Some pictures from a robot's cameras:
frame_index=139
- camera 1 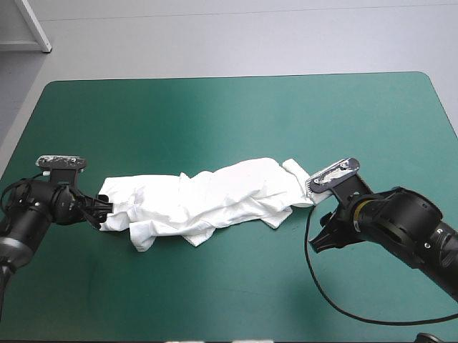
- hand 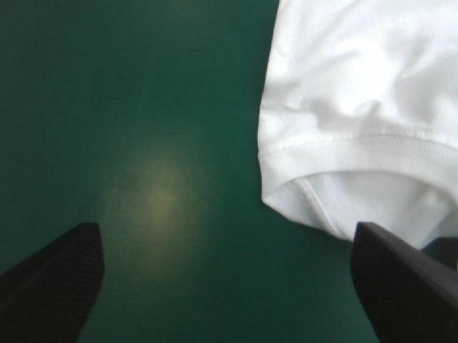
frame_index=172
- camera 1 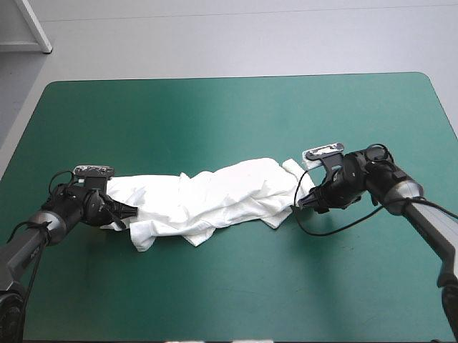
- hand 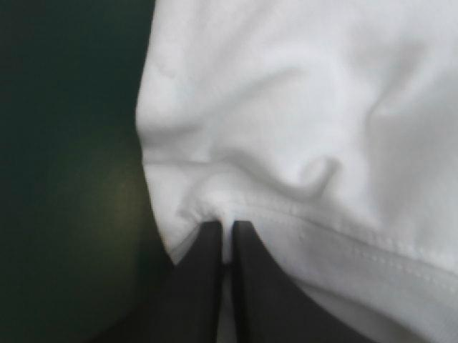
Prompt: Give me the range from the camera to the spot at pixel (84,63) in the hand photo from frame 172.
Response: about 0.115 m

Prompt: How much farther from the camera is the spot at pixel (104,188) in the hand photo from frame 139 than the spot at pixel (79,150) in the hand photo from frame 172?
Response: 0.128 m

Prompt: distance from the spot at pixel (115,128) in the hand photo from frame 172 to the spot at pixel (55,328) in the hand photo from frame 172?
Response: about 0.069 m

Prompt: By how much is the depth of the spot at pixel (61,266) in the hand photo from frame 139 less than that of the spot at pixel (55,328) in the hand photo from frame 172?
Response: 0.024 m

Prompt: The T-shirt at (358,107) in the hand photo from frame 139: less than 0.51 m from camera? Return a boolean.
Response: true

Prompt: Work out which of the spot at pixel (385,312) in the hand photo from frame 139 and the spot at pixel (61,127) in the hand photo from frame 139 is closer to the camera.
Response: the spot at pixel (385,312) in the hand photo from frame 139

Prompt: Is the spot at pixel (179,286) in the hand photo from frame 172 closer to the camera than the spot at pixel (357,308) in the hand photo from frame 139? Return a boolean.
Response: true

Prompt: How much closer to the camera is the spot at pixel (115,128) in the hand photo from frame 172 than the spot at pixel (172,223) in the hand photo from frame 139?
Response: 0.116 m

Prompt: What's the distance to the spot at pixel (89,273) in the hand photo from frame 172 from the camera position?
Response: about 0.118 m

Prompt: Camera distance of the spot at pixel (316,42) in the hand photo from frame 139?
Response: about 0.219 m

